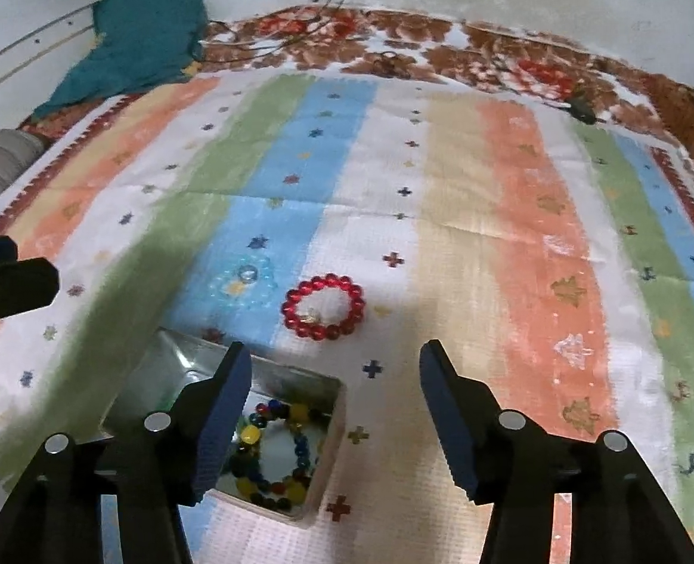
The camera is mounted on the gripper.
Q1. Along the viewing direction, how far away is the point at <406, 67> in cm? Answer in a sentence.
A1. The depth is 68.0 centimeters.

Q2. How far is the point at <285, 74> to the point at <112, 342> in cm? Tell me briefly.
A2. Roughly 62.3 centimeters in a straight line.

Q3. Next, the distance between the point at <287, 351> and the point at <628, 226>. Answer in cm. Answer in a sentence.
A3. That's roughly 47.1 centimeters.

